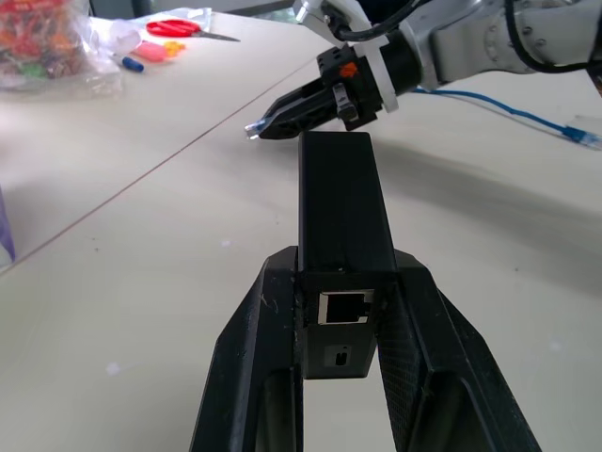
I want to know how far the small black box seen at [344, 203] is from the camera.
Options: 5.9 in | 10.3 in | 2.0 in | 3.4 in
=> 3.4 in
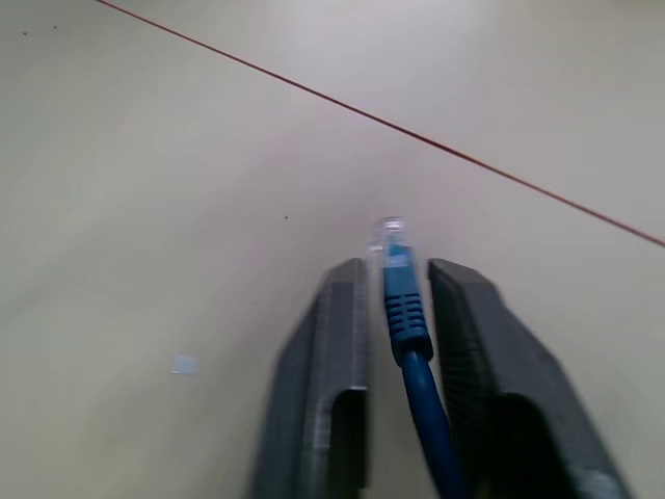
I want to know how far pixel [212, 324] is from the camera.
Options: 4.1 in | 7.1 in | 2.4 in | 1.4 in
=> 4.1 in
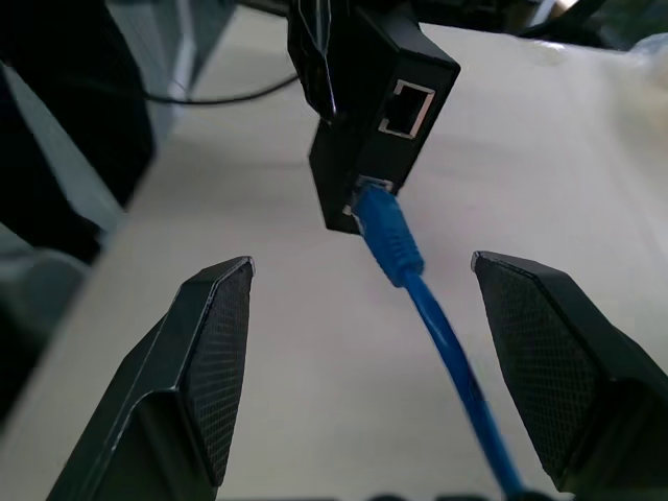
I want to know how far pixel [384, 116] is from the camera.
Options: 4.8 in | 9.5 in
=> 4.8 in
